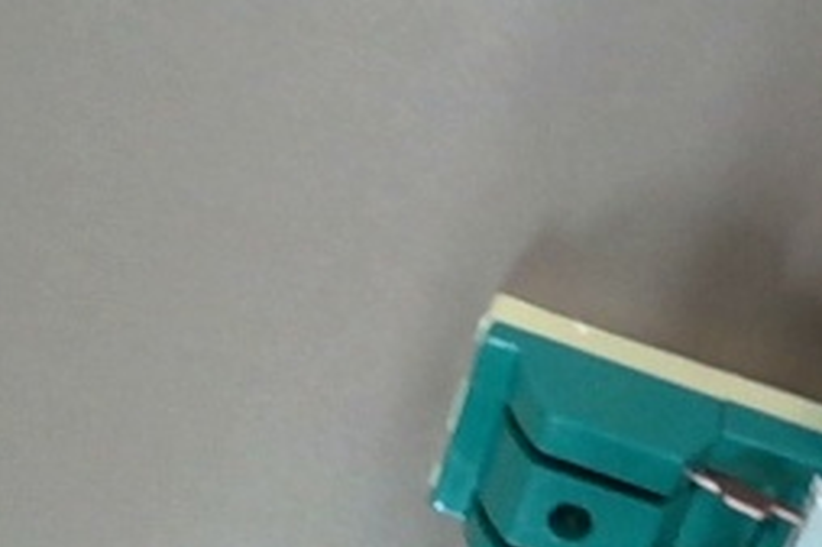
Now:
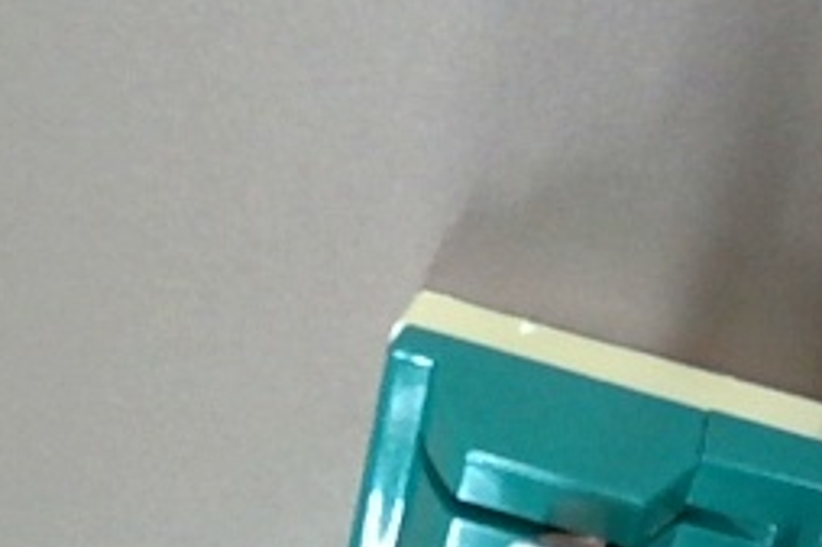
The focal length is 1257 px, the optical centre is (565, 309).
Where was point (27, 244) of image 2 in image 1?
[179, 240]
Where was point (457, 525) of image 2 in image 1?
[536, 473]
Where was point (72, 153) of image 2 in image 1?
[224, 170]
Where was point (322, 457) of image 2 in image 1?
[405, 423]
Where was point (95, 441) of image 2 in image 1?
[219, 401]
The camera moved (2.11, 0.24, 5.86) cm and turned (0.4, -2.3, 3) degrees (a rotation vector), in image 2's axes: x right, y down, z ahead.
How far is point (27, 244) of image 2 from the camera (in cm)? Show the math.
Same point in image 1: (179, 240)
Lens distortion: small
Without the rotation = (179, 240) rotated by (-0.4, 2.3, -3) degrees = (231, 268)
Disparity in x = 231 - 27 = 204 px
Pixels from centre = 231 - 565 = -334 px
Depth = (focal length · move right - pixels from centre · move ahead) / disparity = (1257 · 2.11 - (-334) · 5.86) / 204 = (2652.27 - (-1957.24)) / 204 = 4609.51 / 204 = 22.6 cm
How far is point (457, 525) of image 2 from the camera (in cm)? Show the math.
Same point in image 1: (536, 473)
Lens distortion: small
Without the rotation = (536, 473) rotated by (-0.4, 2.3, -3) degrees = (595, 482)
Disparity in x = 595 - 457 = 138 px
Pixels from centre = 595 - 565 = 30 px
Depth = (focal length · move right - pixels from centre · move ahead) / disparity = (1257 · 2.11 - 30 · 5.86) / 138 = (2652.27 - 175.8) / 138 = 2476.47 / 138 = 17.9 cm
